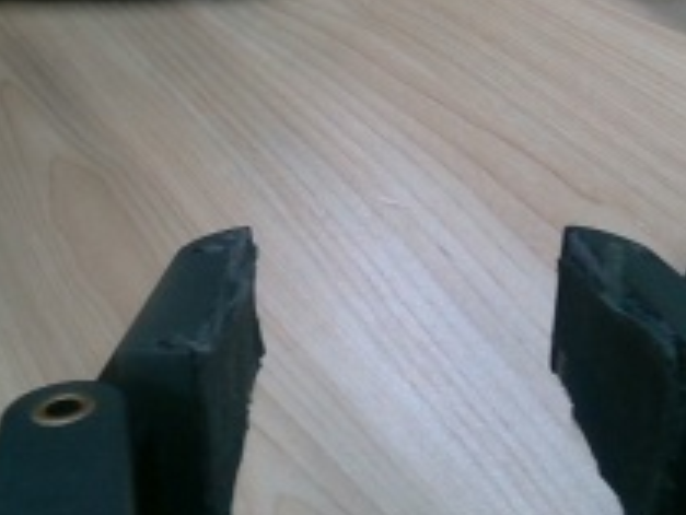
Question: Estimate the distance from the camera to pixel (306, 149). Use cm.
Answer: Approx. 25.2 cm

Question: Range to pixel (198, 496), in cm?
Answer: Approx. 7.6 cm

Question: Okay, pixel (444, 460) versus pixel (175, 372): which one's closer to the camera?
Answer: Pixel (175, 372)

Question: Of pixel (300, 441) and pixel (566, 198), which one is farther from the camera?
Answer: Pixel (566, 198)

Question: the depth at pixel (464, 395), in cm?
Answer: Approx. 19.3 cm

Question: Distance between pixel (300, 441) and pixel (198, 496) please
Use cm.
Answer: Approx. 11.9 cm

